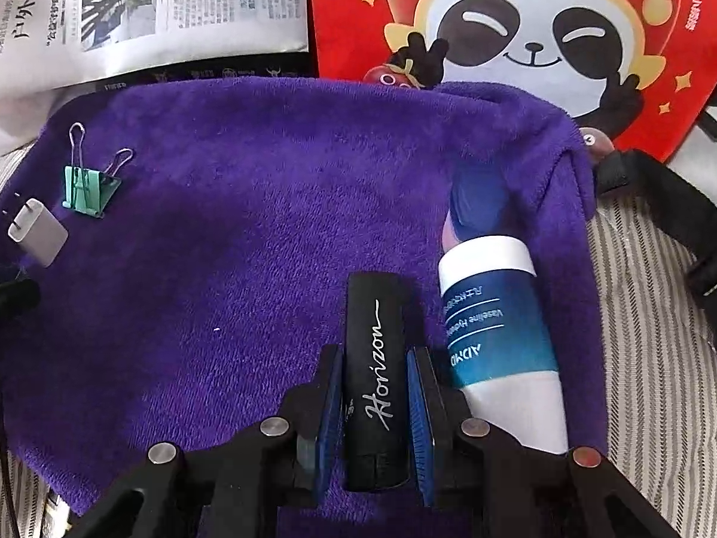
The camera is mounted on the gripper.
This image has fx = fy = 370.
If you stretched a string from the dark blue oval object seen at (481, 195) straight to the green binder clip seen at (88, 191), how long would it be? roughly 208 millimeters
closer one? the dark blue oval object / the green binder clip the dark blue oval object
